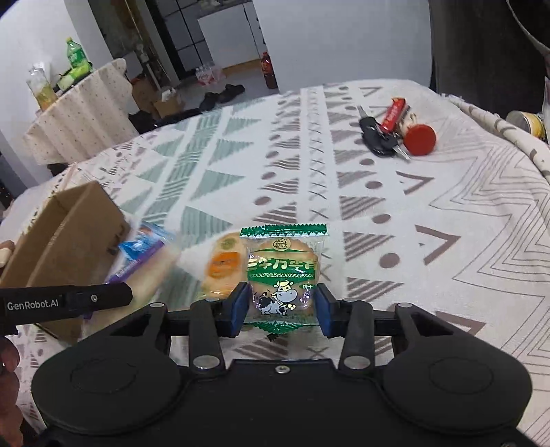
> Looking at this photo, what's the depth of the red round cap at (419, 139)? A rough figure will do.
11 in
> Looking at this photo, what's the depth of the green cow-print biscuit packet at (283, 271)? A rough figure will do.
6 in
> Looking at this photo, what's the depth of pixel (245, 87)? A rough figure will do.
76 in
> Looking at this photo, what's the depth of pixel (149, 154)? A rough figure will do.
20 in
> Looking at this photo, what's the depth of the box at (69, 237)? A rough figure will do.
9 in
